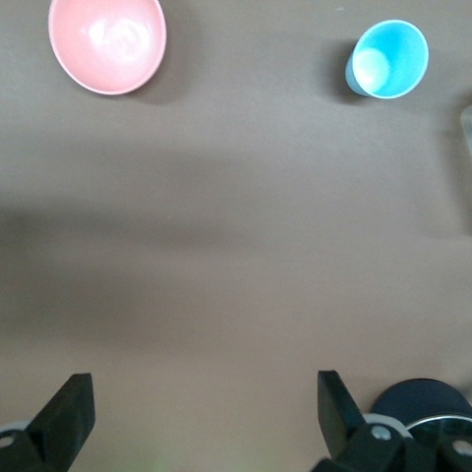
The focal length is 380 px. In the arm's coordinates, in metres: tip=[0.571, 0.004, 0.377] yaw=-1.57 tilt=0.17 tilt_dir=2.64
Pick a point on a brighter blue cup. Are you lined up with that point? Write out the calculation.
Brighter blue cup: pixel (388, 60)
Spot straight below the gripper: (243, 210)
Error right in the image: about 0.176 m
Error up in the image: about 0.185 m
Image right, in the arm's axes = (cos(yaw), sin(yaw)) = (cos(-1.57), sin(-1.57)) = (0.001, -1.000)
Image up, in the arm's axes = (-sin(yaw), cos(yaw)) = (1.000, 0.001)
Move = error right * image right + error up * image up = 0.176 * (0.001, -1.000) + 0.185 * (1.000, 0.001) = (0.185, -0.176) m
Goal = tip + move = (0.571, 0.004) + (0.185, -0.176) = (0.756, -0.172) m
Length of the move = sqrt(0.185^2 + (-0.176)^2) = 0.255 m
Lined up (within 0.02 m)? 0.255 >= 0.02, so no
